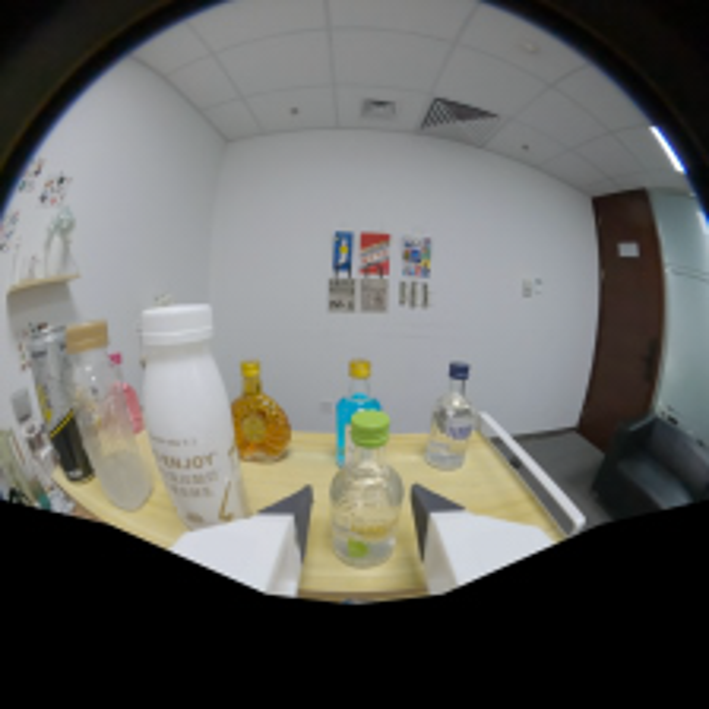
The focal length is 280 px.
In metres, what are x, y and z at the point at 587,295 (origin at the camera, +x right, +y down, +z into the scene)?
(2.222, -0.580, 1.873)

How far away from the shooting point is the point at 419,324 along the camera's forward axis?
6.293ft

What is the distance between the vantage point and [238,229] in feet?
5.701

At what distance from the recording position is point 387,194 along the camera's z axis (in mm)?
1709

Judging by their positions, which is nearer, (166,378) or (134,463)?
(166,378)

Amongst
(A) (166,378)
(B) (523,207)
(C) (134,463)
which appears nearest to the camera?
(A) (166,378)

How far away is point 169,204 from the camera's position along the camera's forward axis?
1.138 meters

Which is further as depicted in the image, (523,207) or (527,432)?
(527,432)

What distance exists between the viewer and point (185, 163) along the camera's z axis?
3.761ft

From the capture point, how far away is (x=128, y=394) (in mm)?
236

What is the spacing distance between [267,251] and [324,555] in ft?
6.395

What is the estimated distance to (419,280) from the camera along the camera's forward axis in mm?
1850

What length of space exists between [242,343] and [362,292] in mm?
945

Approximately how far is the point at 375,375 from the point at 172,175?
1945mm

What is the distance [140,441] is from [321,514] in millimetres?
232

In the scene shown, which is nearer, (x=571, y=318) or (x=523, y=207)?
(x=523, y=207)

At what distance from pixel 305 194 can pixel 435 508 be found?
6.698 feet

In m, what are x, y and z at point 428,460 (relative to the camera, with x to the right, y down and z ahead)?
(0.071, 0.099, 0.245)

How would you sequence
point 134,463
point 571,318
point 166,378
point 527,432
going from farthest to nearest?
point 527,432 → point 571,318 → point 134,463 → point 166,378

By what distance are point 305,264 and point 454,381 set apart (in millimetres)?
1765

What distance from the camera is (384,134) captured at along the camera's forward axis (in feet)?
5.198

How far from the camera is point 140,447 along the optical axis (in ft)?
0.738

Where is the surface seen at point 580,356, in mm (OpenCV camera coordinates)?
(2188, -4, 2000)
